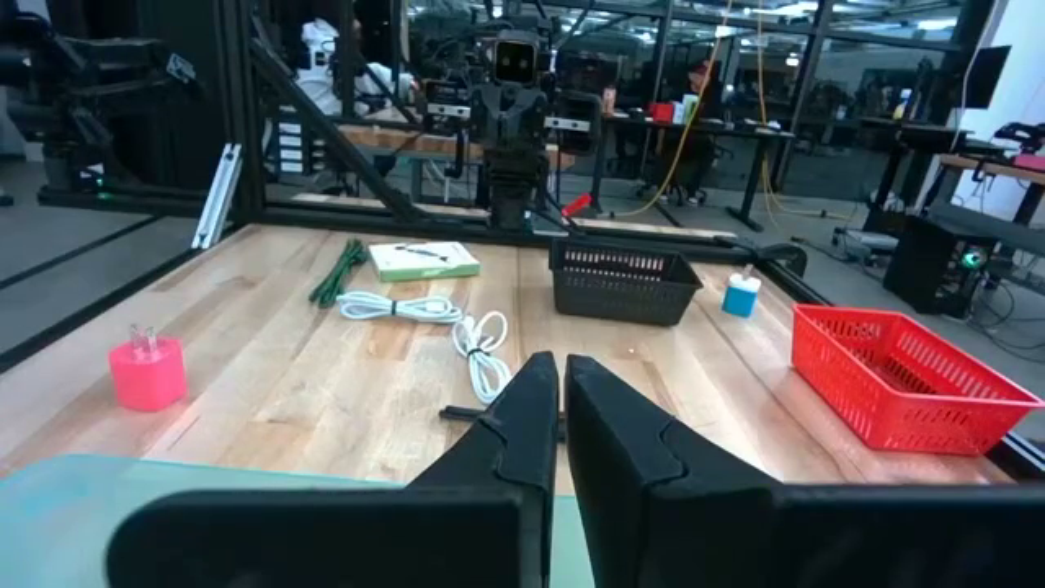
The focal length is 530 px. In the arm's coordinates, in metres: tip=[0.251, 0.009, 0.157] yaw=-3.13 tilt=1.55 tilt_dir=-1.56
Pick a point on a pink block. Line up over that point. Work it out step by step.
Pink block: at (147, 373)
Going straight down, the gripper lands: below the image
Error right in the image ≈ -0.245 m
Error up in the image ≈ 0.203 m
Image right, in the arm's axes = (cos(yaw), sin(yaw)) = (cos(-3.13), sin(-3.13)) = (-1.000, -0.012)
Image up, in the arm's axes = (-sin(yaw), cos(yaw)) = (0.012, -1.000)
Move = error right × image right + error up × image up = -0.245 × (-1.000, -0.012) + 0.203 × (0.012, -1.000) = (0.247, -0.200) m
New position = tip + move = (0.251, 0.009) + (0.247, -0.200) = (0.498, -0.191) m
Length of the move = √(0.247² + (-0.200)²) = 0.318 m
Lined up to begin with (within 0.02 m)? 0.318 ≥ 0.02, so no
